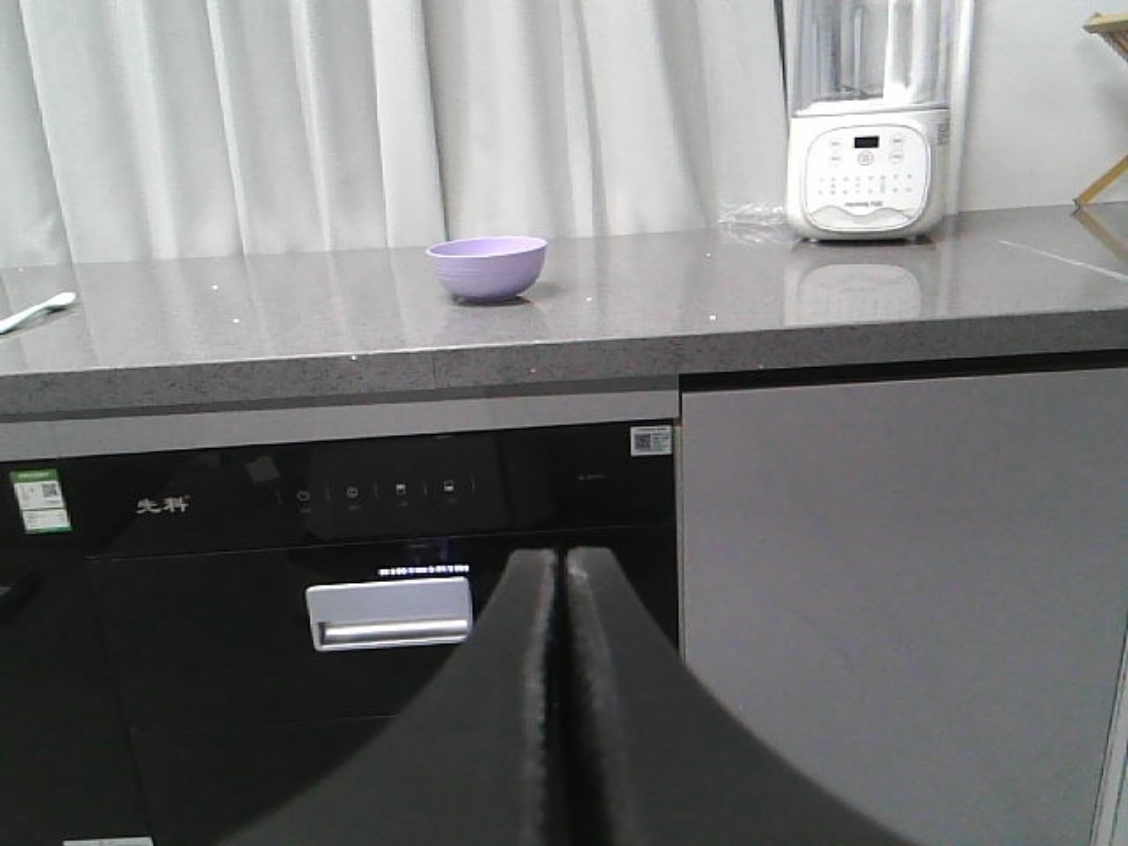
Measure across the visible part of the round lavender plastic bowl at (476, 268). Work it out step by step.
Physical span ≈ 11.4 cm
Opposite edges: (434, 268), (541, 268)
Span in pixels = 541 - 434 = 107 px
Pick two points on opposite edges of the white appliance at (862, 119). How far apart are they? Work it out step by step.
Physical span ≈ 19.1 cm
Opposite edges: (792, 118), (949, 121)
Span in pixels = √((949 - 792)² + (121 - 118)²) = 157 px
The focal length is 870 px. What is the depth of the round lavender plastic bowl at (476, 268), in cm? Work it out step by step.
Depth = focal length · physical span / span in pixels = 870 · 11.4 / 107 = 92.7 cm
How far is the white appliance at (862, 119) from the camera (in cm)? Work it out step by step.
Depth = focal length · physical span / span in pixels = 870 · 19.1 / 157 = 105.8 cm
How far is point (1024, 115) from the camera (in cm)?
128.9
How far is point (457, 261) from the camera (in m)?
0.913
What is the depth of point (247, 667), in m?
0.913
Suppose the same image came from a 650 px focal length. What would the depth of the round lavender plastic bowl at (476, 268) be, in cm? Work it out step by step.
Depth = focal length · physical span / span in pixels = 650 · 11.4 / 107 = 69.3 cm
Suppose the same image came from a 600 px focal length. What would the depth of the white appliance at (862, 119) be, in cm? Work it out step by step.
Depth = focal length · physical span / span in pixels = 600 · 19.1 / 157 = 73.0 cm
